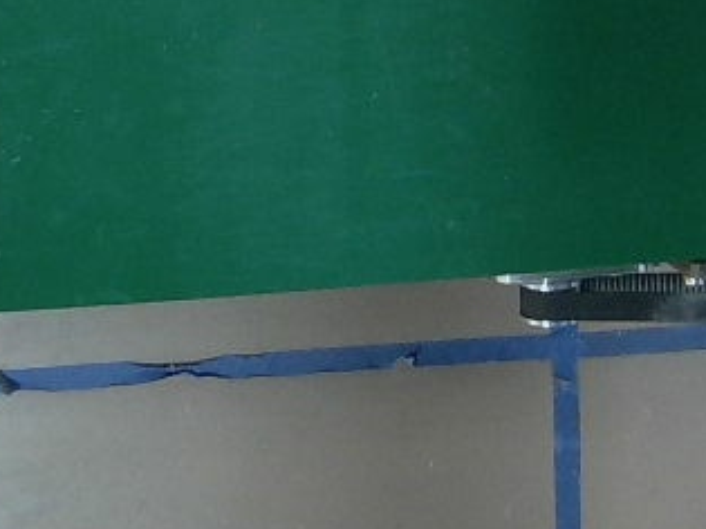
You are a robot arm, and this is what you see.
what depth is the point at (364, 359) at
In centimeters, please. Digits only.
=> 39.5
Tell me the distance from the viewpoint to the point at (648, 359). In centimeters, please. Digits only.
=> 40.2
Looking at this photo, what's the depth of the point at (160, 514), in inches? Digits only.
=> 15.9
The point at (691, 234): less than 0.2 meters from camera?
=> no
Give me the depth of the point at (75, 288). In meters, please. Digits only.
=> 0.303
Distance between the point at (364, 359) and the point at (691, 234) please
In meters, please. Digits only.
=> 0.133
